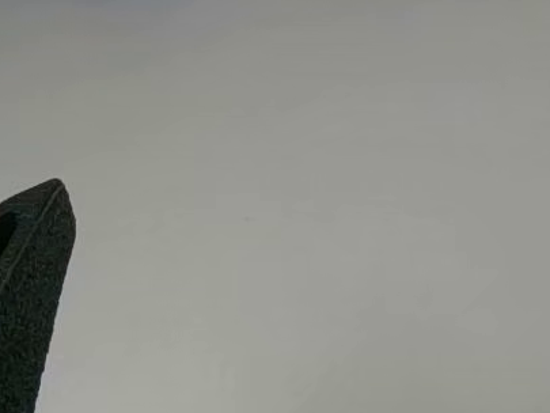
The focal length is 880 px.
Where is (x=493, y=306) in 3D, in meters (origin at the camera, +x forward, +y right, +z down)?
(0.278, 0.071, 0.032)

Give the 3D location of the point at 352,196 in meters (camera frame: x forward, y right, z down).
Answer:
(0.330, 0.030, -0.004)

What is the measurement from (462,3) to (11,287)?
0.370 meters

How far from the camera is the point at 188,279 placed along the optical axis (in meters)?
0.309

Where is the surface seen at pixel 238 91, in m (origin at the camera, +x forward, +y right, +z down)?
(0.397, -0.015, -0.051)

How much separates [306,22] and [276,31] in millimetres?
16

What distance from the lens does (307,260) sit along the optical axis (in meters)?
0.308

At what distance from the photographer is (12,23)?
478 mm

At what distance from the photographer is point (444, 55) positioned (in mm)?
398

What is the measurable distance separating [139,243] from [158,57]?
133 mm

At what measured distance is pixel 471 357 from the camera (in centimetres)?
26.4

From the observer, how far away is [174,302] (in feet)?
0.990

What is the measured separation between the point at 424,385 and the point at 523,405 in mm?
30

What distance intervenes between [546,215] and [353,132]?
0.091 meters

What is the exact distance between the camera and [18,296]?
10.2 centimetres

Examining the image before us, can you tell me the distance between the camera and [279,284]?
30.0 cm

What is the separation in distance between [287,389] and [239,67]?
0.191m

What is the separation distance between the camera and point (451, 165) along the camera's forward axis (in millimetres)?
336
